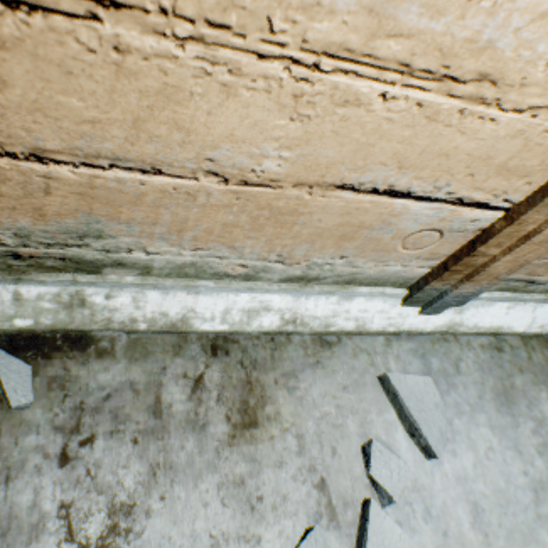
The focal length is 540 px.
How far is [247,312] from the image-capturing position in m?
1.62

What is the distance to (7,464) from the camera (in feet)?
4.13

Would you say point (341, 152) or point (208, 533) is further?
point (208, 533)

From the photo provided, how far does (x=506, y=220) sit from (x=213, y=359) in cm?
90

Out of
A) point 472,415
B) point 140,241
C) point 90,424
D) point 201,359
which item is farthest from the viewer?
point 472,415

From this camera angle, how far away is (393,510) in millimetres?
1612

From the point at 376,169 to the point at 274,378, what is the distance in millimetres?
751

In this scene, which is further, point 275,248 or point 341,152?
point 275,248

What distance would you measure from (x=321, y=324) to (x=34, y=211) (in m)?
0.96

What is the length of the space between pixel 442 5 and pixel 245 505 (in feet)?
4.05

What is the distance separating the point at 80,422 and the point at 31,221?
1.77ft

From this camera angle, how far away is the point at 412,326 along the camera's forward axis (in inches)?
74.9

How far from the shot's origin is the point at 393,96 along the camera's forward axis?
98cm

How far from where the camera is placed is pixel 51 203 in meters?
1.08

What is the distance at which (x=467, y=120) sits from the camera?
108cm

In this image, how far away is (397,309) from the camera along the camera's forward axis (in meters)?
1.84

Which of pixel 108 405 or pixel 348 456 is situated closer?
pixel 108 405

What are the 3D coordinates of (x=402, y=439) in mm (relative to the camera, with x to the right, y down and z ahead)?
(390, 501, 1734)

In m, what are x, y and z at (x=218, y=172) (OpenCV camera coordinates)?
(-0.12, -0.21, 1.09)

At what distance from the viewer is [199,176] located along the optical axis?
1090 millimetres

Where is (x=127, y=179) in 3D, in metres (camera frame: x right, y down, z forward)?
(-0.30, -0.19, 1.06)

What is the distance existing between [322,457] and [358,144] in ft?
3.07

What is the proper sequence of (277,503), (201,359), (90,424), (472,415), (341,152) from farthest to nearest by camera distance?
(472,415) → (201,359) → (277,503) → (90,424) → (341,152)
